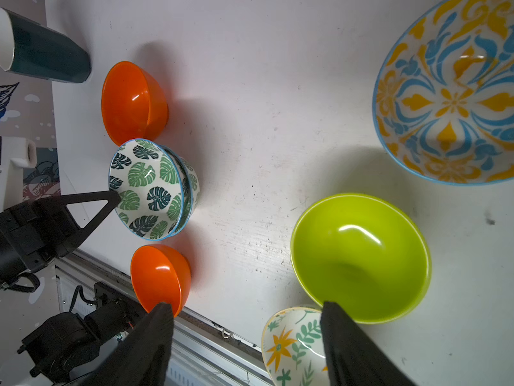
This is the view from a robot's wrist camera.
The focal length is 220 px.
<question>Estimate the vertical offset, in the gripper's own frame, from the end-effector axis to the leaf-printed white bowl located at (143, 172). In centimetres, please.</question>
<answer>2.3 centimetres down</answer>
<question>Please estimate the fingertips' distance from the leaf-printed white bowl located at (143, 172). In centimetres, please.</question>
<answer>Approx. 25.8 centimetres</answer>
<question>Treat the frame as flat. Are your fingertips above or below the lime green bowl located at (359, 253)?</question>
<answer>Below</answer>
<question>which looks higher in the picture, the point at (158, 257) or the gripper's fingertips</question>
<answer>The point at (158, 257)</answer>
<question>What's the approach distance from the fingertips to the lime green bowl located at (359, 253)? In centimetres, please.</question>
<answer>Approx. 11.5 centimetres</answer>
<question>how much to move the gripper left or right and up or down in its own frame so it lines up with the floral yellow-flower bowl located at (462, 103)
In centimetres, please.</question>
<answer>18.1 centimetres right and 6.8 centimetres up</answer>
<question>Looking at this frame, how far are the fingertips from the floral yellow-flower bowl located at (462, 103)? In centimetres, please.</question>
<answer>Approx. 23.4 centimetres</answer>
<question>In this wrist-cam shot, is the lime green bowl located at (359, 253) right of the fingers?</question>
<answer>Yes</answer>
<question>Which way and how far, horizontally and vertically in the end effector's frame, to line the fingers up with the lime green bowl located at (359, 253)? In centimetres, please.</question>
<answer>11.9 centimetres right and 6.9 centimetres down</answer>
